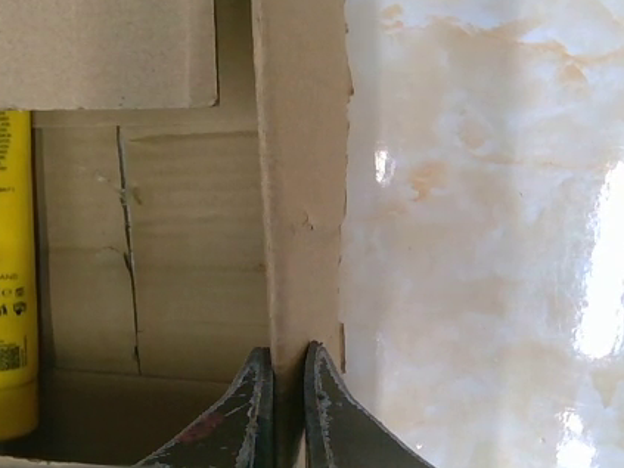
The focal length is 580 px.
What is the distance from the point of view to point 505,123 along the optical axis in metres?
0.207

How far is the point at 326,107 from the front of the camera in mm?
178

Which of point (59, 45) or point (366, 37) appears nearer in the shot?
point (59, 45)

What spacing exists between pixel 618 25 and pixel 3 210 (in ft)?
0.756

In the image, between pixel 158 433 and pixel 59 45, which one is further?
pixel 158 433

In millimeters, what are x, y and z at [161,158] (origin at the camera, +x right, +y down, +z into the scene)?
(-59, -29, 227)

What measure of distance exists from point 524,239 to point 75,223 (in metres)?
0.177

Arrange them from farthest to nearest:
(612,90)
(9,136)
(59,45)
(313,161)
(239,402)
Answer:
(9,136) → (612,90) → (313,161) → (59,45) → (239,402)

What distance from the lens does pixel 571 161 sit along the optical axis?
20.4cm

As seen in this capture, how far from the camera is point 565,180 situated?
0.205 meters

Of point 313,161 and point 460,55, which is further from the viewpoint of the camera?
point 460,55

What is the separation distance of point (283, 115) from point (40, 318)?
17.1 centimetres

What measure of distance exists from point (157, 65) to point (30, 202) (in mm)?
136

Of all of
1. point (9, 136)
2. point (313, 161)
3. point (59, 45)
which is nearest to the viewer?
point (59, 45)

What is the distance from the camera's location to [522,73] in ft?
0.668

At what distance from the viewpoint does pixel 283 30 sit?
13.0 cm

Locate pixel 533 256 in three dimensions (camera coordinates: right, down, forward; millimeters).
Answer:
(80, 8, 210)

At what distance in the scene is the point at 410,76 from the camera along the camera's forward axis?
8.31 inches

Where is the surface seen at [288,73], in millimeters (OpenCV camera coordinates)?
(-5, -36, 135)

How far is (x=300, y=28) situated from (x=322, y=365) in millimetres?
82

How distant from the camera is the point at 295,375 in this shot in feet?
0.391

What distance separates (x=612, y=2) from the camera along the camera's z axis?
19.6cm

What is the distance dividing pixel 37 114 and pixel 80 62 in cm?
12.3
